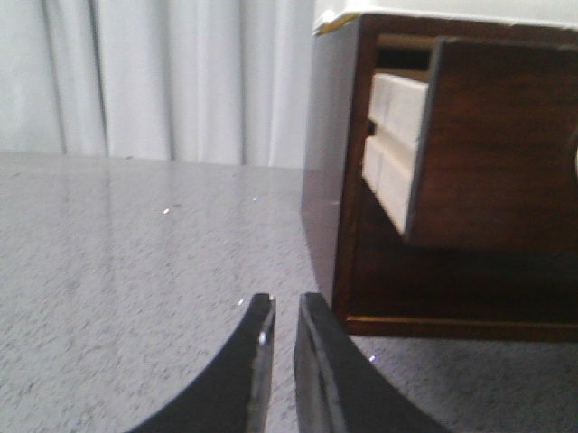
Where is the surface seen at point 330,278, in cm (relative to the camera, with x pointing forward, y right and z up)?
(30.7, 2.8, -5.5)

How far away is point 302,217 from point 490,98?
14.46 inches

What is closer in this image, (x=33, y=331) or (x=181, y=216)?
(x=33, y=331)

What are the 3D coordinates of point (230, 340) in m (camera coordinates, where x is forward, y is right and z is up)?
(0.087, -0.012, -0.028)

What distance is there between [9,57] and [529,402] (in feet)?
2.710

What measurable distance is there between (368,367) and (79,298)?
0.312m

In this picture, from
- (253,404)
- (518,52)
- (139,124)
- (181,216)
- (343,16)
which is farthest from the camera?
(139,124)

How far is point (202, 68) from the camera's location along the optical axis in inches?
29.20

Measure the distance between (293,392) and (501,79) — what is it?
193 mm

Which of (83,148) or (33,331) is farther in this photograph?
(83,148)

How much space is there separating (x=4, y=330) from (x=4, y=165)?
0.472 metres

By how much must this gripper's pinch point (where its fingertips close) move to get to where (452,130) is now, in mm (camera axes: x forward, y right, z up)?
(41, 58, 57)

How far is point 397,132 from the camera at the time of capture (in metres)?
0.197

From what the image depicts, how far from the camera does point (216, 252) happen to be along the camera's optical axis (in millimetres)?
429

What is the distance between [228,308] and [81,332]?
0.098m

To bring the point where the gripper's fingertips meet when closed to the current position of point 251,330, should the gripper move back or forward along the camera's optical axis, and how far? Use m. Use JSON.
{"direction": "back", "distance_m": 0.026}

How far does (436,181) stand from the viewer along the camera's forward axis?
0.534ft

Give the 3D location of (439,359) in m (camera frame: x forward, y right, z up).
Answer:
(0.288, 0.096, -0.104)

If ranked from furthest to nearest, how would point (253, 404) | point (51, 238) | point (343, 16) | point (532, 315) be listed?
point (51, 238) → point (532, 315) → point (343, 16) → point (253, 404)

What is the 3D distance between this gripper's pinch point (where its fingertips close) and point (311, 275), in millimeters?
280

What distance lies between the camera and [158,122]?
2.506ft

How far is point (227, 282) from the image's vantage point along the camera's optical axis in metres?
0.372

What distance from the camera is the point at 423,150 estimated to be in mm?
161

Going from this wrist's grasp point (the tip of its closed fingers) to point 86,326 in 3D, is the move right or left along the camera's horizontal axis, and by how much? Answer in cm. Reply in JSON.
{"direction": "left", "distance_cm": 13.7}

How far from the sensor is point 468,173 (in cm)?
16.2

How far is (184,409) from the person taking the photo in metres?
0.066

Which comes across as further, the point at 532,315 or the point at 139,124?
the point at 139,124
